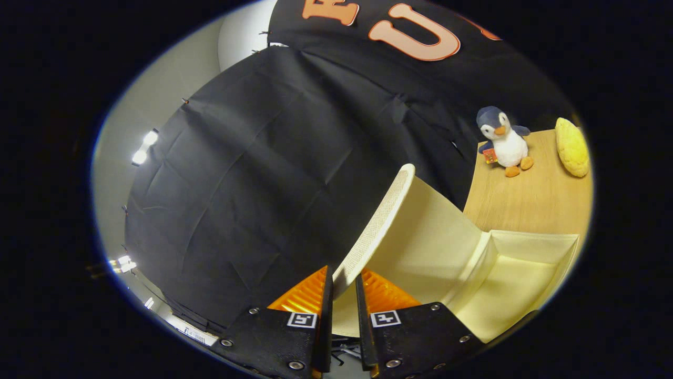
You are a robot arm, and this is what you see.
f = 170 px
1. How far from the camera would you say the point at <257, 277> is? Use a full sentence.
Looking through the camera, the point at <257, 277> is about 60.4 centimeters away.
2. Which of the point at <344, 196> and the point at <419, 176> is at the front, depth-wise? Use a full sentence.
Between the point at <344, 196> and the point at <419, 176>, the one closer to the camera is the point at <344, 196>.
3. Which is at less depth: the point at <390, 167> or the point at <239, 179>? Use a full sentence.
Between the point at <390, 167> and the point at <239, 179>, the one closer to the camera is the point at <239, 179>.
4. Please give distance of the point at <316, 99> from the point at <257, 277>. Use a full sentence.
The point at <316, 99> and the point at <257, 277> are 92.8 centimeters apart.
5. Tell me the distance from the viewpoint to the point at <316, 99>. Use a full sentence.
From the look of it, the point at <316, 99> is 65.0 centimeters from the camera.
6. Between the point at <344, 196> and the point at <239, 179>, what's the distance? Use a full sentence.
The 3D distance between the point at <344, 196> and the point at <239, 179> comes to 43.5 centimeters.
